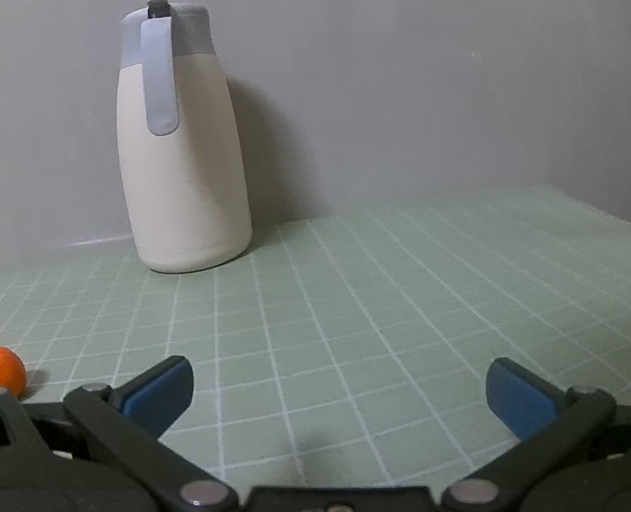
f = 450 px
Pixel x=388, y=72 has a depth from the camera of 53.8 cm.
The straight-line distance between pixel x=627, y=111 and pixel x=472, y=128 is 32.0 cm.
Pixel x=506, y=134 has a depth from the camera of 58.8 cm.
The distance between the lens and pixel x=94, y=149 is 50.9 cm.
The camera depth at pixel x=627, y=111 is 61.1 cm.
